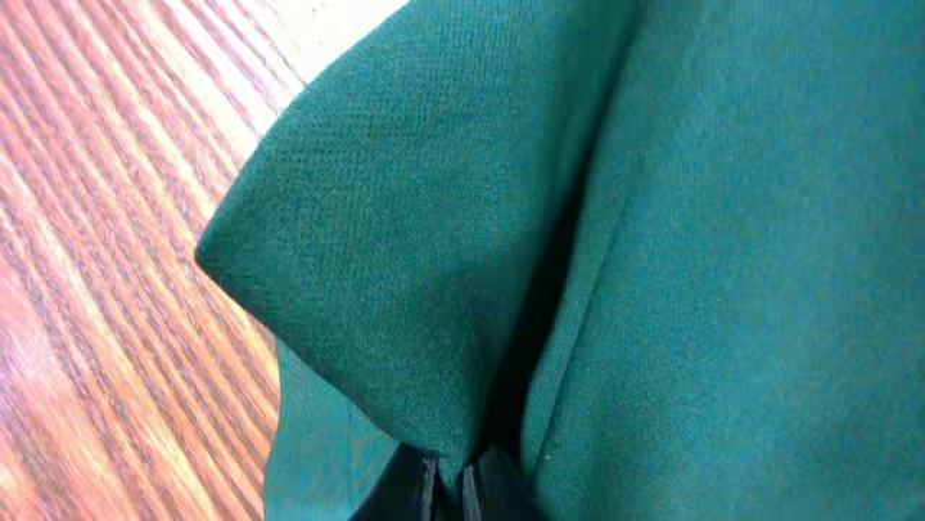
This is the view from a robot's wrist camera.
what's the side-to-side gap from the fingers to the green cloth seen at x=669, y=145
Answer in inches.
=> Estimate: 1.9in to the right.
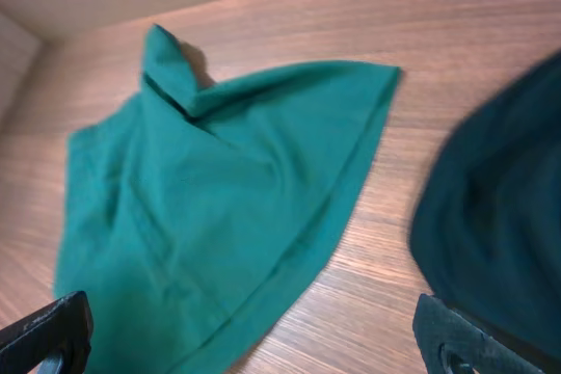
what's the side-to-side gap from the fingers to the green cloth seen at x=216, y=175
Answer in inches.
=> Estimate: 2.1in to the left.
